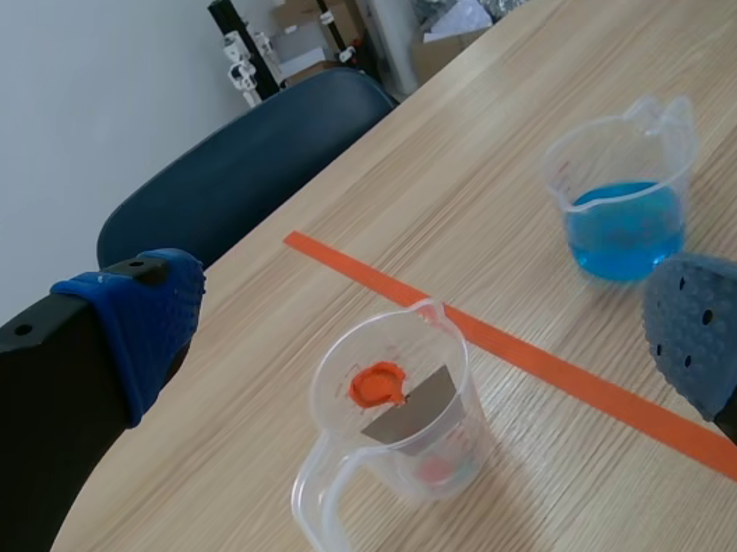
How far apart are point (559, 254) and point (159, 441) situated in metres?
0.36

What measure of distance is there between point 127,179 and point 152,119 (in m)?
0.22

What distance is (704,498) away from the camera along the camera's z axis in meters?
0.27

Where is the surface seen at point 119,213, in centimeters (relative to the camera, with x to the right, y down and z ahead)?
(-30.0, -7.5, 66.1)

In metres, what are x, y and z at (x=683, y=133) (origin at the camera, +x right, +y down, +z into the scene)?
(0.209, -0.095, 0.361)

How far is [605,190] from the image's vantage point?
41.3 centimetres

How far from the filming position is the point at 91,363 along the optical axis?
85mm

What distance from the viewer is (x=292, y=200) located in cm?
66.2

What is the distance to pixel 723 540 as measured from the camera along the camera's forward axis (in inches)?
10.06

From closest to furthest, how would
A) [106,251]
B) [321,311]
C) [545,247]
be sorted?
[545,247] < [321,311] < [106,251]

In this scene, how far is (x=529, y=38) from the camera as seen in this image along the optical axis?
0.72m

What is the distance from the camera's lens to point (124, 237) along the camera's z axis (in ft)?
2.14

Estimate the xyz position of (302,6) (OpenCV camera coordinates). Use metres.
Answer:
(-0.286, -1.164, 2.365)

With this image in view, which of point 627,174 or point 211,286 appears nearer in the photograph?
point 627,174

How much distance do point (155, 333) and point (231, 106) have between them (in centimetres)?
188.0

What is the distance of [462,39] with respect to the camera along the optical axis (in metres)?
2.14

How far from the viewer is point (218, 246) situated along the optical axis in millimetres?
678

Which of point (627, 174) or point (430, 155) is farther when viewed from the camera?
point (430, 155)

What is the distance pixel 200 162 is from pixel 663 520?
2.042 ft

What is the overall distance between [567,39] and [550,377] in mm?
500

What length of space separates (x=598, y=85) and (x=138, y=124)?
4.020 feet

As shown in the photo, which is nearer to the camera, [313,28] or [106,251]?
[106,251]

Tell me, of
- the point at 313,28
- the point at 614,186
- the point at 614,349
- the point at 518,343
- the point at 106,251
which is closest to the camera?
the point at 614,349
